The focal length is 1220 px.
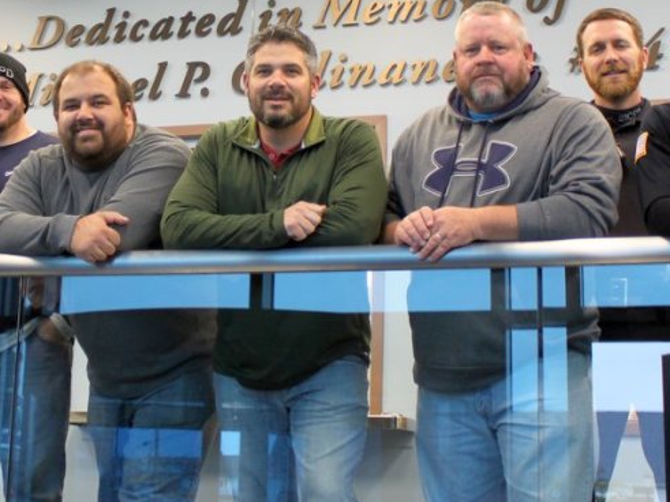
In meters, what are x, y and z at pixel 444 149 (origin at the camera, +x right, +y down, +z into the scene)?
(0.27, -0.25, 3.01)

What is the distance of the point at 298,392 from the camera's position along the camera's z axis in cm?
275

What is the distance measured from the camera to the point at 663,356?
101 inches

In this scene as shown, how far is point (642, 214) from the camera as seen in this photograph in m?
3.13

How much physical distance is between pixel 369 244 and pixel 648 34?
322 centimetres

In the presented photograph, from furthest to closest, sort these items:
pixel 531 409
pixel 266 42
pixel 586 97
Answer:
pixel 586 97, pixel 266 42, pixel 531 409

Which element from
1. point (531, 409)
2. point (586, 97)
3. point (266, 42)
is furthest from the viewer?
point (586, 97)

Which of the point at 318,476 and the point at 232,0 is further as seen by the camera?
the point at 232,0

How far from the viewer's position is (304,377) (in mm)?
2749

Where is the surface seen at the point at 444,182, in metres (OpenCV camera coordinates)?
(0.26, -0.17, 2.97)

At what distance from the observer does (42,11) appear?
6.40 m

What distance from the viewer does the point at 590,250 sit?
102 inches

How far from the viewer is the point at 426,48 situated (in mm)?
5804

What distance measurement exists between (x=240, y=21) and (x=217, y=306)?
3.50 meters

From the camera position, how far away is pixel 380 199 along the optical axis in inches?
115

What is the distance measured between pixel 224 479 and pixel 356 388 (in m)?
0.37

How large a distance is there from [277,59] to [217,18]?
3.13 m

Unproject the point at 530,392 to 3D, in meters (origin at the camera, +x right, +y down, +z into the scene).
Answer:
(0.41, 0.30, 2.59)

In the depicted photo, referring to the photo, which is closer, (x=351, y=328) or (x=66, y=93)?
(x=351, y=328)

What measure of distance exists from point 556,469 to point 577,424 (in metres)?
0.10

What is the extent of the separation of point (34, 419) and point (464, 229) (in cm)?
113

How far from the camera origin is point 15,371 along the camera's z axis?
2.94 meters
